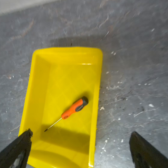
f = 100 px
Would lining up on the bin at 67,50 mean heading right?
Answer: no
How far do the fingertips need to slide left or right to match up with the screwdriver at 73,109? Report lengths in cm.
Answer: 2.0 cm left.
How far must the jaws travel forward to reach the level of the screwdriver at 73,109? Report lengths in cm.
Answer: About 13.8 cm along the axis.
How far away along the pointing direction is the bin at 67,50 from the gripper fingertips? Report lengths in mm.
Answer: 181 mm ahead.
